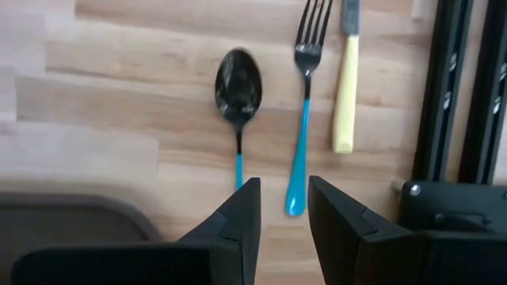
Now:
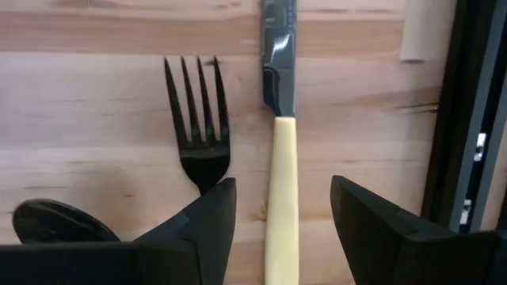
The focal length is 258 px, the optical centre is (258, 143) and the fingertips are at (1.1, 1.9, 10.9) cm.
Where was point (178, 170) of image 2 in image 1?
[292, 61]
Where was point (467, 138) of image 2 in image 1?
[446, 58]
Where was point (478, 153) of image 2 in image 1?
[452, 65]
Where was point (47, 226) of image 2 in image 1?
[244, 70]
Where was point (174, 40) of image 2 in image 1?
out of view
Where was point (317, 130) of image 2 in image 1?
[367, 50]
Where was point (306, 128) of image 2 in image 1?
[362, 48]
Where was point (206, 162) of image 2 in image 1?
[308, 57]
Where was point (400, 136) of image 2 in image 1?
[410, 60]
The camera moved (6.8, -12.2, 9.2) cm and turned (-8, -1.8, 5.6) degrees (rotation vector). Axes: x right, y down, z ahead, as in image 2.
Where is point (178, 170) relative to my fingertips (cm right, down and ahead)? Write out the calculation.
In image 1: (292, 61)
Lens distortion: small
Without the rotation = (292, 61) rotated by (8, 1.8, -5.6) degrees = (292, 15)
Parallax in y = 15 − 170 = -155 px
Pixels from centre = 15 − 143 = -128 px
Depth = (focal length × move down − pixels from centre × move ahead) / parallax = (258 × (-12.2) − (-128) × 9.2) / (-155) = (-3147.6 − (-1177.6)) / (-155) = -1970 / (-155) = 12.7 cm
Right of the camera = (x − centre x) × depth / focal length = (178 − 258) × 12.7 / 258 = -3.9 cm
Down from the camera = (y − centre y) × depth / focal length = (170 − 143) × 12.7 / 258 = 1.3 cm
Offset = (right, down, depth) − fingertips = (-3.9, 1.3, 12.7) − (1.1, 1.9, 10.9) = (-5.0, -0.6, 1.8) cm
Between the fingers? no
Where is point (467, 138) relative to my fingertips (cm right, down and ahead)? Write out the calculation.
In image 1: (446, 58)
Lens distortion: small
Without the rotation = (446, 58) rotated by (8, 1.8, -5.6) degrees = (460, -7)
Parallax in y = -7 − 138 = -145 px
Pixels from centre = -7 − 143 = -150 px
Depth = (focal length × move down − pixels from centre × move ahead) / parallax = (258 × (-12.2) − (-150) × 9.2) / (-145) = (-3147.6 − (-1380)) / (-145) = -1767.6 / (-145) = 12.2 cm
Right of the camera = (x − centre x) × depth / focal length = (467 − 258) × 12.2 / 258 = 9.9 cm
Down from the camera = (y − centre y) × depth / focal length = (138 − 143) × 12.2 / 258 = -0.2 cm
Offset = (right, down, depth) − fingertips = (9.9, -0.2, 12.2) − (1.1, 1.9, 10.9) = (8.8, -2.1, 1.3) cm
Between the fingers? no
